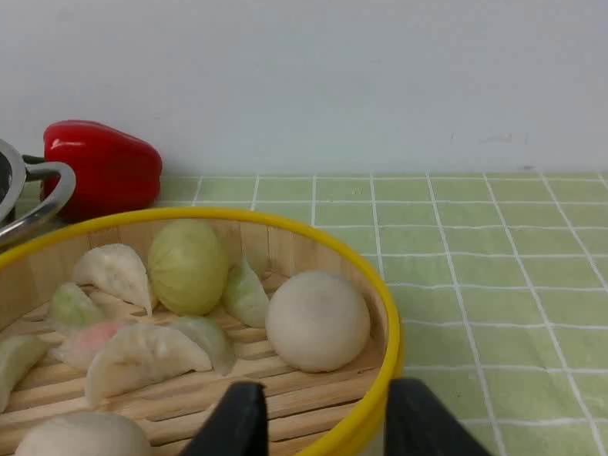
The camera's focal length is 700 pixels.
What distance separates the spot at (475,303) from the camera? Answer in a sentence.
=> I'd say 17.3 inches.
Let me know the depth of the spot at (308,65). Tell me briefly.
=> Approximately 22.0 inches.
Of the spot at (390,89) and the spot at (199,316), which lies nearer to the camera? Tell me briefly.
=> Going with the spot at (199,316).
How far away does the spot at (99,226) sit from the point where this was shot? Tell me briefly.
=> Roughly 16.5 inches from the viewpoint.
Say which is more distant from the camera: the spot at (52,236) or the spot at (200,147). Answer in a sentence.
=> The spot at (200,147) is further.
